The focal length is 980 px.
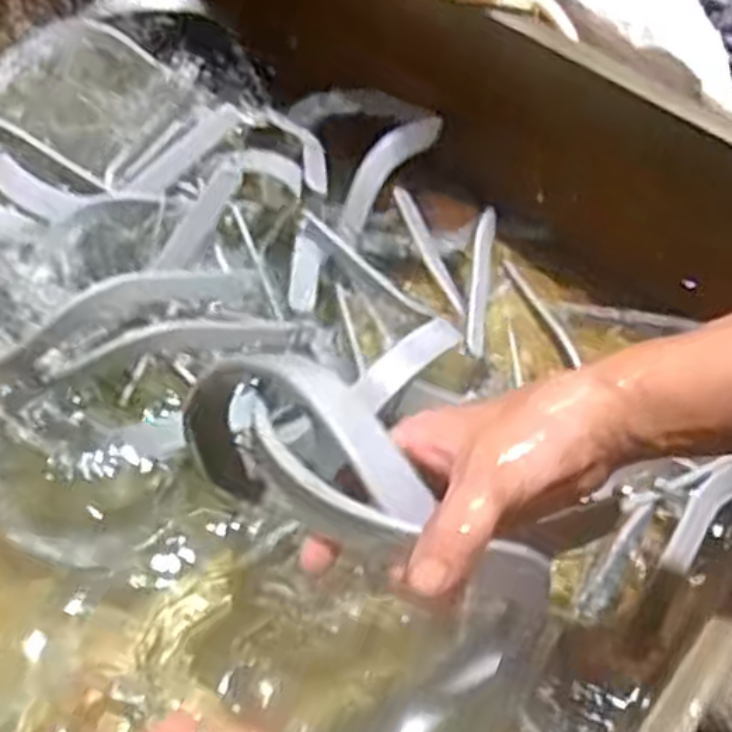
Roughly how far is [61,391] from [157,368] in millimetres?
68

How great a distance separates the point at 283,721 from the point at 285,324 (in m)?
0.276

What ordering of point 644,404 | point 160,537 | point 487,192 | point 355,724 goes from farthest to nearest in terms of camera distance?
point 487,192, point 160,537, point 355,724, point 644,404

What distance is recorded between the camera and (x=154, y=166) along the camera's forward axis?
80.6 centimetres

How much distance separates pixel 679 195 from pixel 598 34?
0.151 meters

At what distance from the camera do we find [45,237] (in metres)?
0.755

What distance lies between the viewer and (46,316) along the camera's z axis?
0.704 m

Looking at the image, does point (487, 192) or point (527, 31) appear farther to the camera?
point (487, 192)

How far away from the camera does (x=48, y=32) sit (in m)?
0.867

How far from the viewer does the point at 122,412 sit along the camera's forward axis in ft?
2.249

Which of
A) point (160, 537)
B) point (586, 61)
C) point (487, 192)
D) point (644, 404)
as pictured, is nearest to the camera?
point (644, 404)

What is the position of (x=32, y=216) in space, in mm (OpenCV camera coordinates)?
(-257, -116, 764)

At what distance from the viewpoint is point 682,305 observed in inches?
30.10

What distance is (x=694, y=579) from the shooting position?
621mm

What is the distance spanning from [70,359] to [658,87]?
476 millimetres

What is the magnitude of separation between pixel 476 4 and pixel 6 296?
427mm

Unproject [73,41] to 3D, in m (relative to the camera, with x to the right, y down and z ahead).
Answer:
(-0.257, -0.287, 0.866)

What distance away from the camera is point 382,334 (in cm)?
74.0

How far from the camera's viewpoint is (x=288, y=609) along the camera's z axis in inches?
23.21

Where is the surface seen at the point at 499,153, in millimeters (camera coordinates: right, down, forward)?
(117, -185, 843)

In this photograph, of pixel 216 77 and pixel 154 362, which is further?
pixel 216 77

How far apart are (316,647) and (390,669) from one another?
4.6 centimetres
